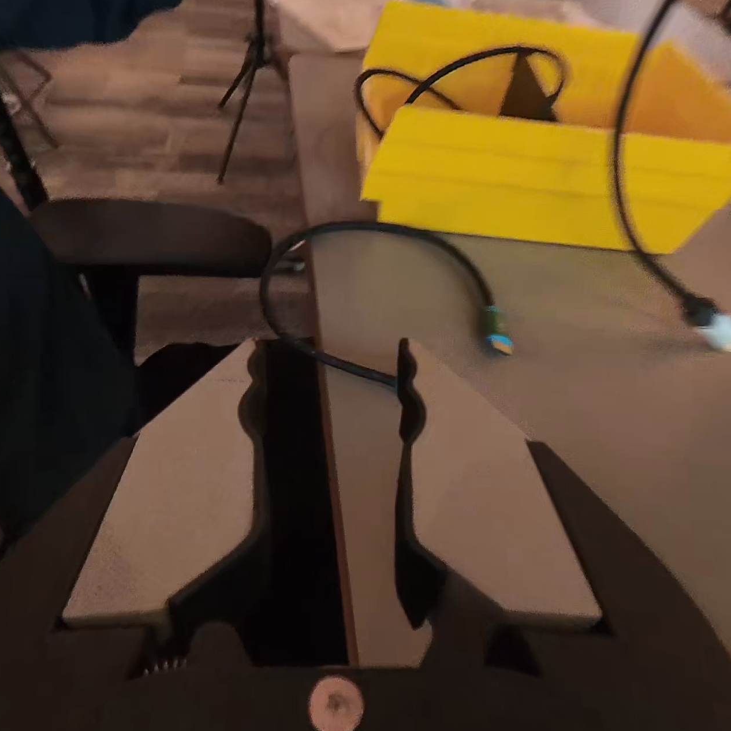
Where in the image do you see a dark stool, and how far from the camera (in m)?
[151, 234], 0.441 m

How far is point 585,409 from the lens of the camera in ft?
1.053

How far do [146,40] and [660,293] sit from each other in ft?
9.145

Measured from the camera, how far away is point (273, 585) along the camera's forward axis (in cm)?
32.7

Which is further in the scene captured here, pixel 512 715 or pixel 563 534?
pixel 563 534

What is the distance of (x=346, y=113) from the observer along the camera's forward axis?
522 millimetres

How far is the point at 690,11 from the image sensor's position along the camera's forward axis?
939 mm

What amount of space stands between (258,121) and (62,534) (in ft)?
7.298

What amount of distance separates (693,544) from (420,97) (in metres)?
0.470

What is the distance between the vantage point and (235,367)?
0.376 ft

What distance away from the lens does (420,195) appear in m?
0.383

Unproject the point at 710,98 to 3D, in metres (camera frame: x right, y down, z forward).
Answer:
(0.286, -0.223, 0.424)

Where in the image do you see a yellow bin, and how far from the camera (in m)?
(529, 180), 0.374 m

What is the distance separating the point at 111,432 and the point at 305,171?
0.966 feet

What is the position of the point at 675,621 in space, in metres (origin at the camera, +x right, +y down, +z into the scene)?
(0.041, 0.034, 0.064)

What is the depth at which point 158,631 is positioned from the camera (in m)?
0.059

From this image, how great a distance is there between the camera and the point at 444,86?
0.507 meters
